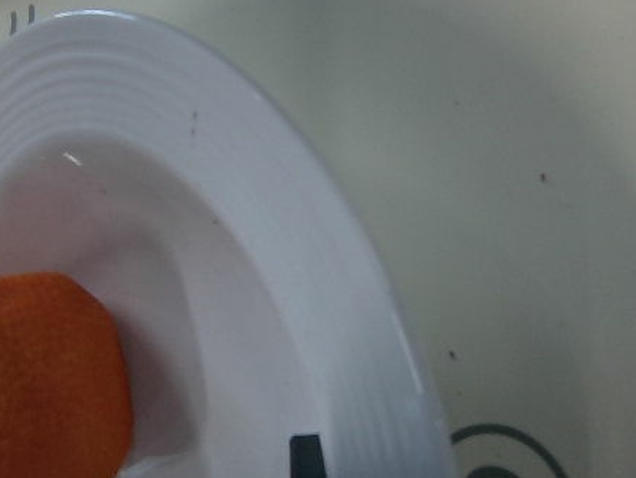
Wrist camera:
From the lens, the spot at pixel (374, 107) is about 0.18 metres away.
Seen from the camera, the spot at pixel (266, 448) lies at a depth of 0.17 metres.
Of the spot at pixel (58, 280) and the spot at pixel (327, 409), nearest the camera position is the spot at pixel (327, 409).
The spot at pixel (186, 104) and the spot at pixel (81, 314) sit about 0.08 metres from each other.
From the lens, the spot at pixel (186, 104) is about 0.13 metres away.
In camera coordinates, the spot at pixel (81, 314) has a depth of 0.19 metres.
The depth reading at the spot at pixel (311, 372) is 0.13 metres.
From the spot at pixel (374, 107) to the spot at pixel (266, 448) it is 0.09 metres.
